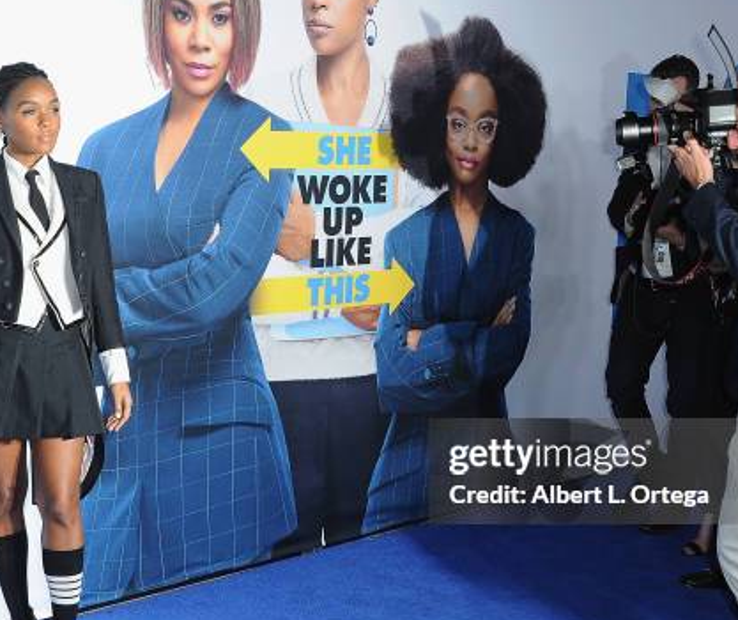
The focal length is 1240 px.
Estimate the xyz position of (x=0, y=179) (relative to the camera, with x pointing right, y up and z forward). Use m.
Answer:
(-0.93, 0.33, 3.12)

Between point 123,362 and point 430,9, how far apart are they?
6.88 feet

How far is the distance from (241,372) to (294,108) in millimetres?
926

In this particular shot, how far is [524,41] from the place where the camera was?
5.00 meters

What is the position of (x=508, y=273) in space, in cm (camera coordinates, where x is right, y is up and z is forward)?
(57, 15, 509)

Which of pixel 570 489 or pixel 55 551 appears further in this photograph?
pixel 570 489

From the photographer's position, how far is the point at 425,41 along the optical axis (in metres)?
4.67

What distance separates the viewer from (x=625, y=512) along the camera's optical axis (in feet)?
16.7

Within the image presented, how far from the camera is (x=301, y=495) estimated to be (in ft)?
14.6

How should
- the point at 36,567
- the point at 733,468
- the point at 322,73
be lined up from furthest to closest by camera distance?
1. the point at 322,73
2. the point at 36,567
3. the point at 733,468

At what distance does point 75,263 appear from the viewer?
3171 millimetres

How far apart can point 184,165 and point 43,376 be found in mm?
1111

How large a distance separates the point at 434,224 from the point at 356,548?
4.16 ft

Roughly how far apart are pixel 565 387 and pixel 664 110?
2.22m

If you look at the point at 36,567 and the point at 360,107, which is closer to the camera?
the point at 36,567

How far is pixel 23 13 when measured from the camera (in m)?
3.49

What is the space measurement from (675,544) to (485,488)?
0.80 m

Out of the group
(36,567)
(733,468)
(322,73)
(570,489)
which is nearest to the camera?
(733,468)

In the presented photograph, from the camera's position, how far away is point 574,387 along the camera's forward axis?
541 cm

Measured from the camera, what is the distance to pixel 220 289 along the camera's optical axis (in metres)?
4.09

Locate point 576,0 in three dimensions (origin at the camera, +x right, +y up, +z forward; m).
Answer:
(0.85, 1.28, 5.17)

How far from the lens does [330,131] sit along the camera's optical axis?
14.5 feet

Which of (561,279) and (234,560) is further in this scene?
(561,279)
